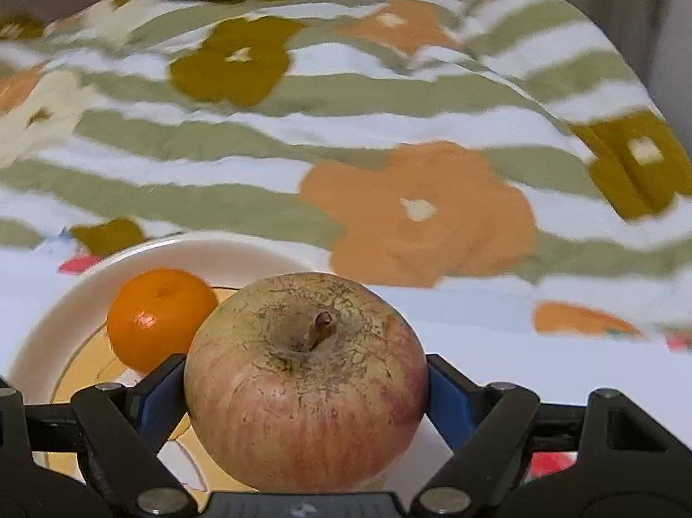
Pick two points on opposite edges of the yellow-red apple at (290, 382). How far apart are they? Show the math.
Actual size: about 6.2 cm
Edges: (184, 382), (427, 382)
Size in the image = 427 - 184 = 243 px
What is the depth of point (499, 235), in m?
0.512
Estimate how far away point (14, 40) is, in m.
1.119
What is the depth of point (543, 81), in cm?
73.0
